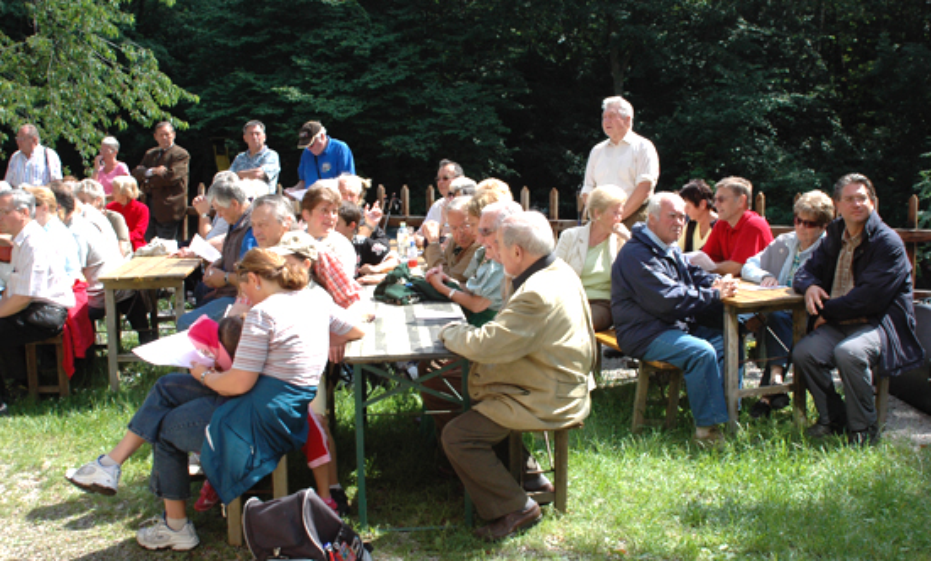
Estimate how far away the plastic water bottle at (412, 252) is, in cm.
594.7
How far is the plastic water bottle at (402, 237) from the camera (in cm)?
603.5
